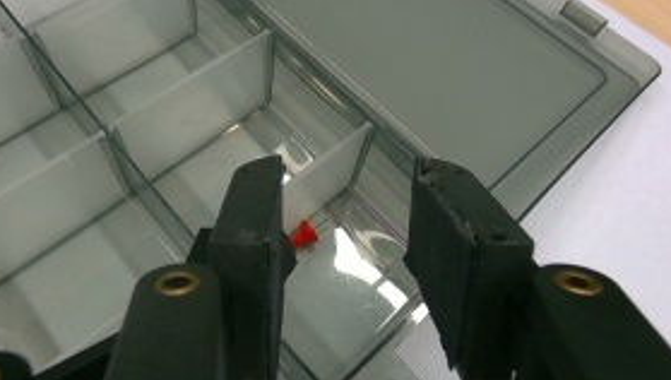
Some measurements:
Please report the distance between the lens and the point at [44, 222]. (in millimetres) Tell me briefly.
The depth is 157mm.
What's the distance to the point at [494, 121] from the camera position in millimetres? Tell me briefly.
217mm, roughly.
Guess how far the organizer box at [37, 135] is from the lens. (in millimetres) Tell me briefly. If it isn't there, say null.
The camera is 188mm from the organizer box at [37, 135].
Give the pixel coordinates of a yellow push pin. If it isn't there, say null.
null
